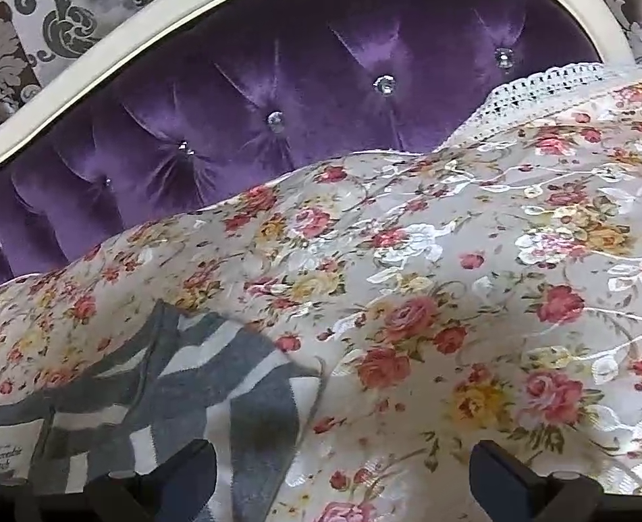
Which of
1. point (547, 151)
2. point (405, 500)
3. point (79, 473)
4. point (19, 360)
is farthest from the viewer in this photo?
point (19, 360)

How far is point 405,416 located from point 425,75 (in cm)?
27.8

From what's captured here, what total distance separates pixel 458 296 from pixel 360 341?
0.164 feet

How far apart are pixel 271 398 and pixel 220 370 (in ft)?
0.117

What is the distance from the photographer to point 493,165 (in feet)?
1.032

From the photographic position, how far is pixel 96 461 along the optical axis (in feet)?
0.698

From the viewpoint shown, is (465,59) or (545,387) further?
(465,59)

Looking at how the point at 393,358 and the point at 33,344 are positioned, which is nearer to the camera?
the point at 393,358

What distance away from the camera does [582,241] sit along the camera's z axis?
227mm

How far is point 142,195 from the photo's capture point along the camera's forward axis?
445mm

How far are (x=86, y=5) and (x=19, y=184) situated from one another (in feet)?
0.665

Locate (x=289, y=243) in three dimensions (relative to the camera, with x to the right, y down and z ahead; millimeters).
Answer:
(-20, -11, 322)

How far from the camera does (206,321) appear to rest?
0.262 meters

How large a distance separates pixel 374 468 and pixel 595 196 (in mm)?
190

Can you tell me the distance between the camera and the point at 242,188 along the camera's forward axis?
0.427 metres

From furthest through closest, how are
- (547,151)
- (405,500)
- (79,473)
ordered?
(547,151), (79,473), (405,500)

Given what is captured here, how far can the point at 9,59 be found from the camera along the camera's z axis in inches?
17.03

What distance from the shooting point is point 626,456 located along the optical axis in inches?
5.32

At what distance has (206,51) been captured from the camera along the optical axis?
383 mm

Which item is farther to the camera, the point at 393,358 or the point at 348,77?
the point at 348,77

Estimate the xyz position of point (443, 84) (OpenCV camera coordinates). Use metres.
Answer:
(0.092, -0.140, 0.368)

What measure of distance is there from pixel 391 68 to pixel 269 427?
0.288 m

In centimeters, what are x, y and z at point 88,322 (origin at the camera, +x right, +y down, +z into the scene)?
(-17.4, 4.1, 34.7)
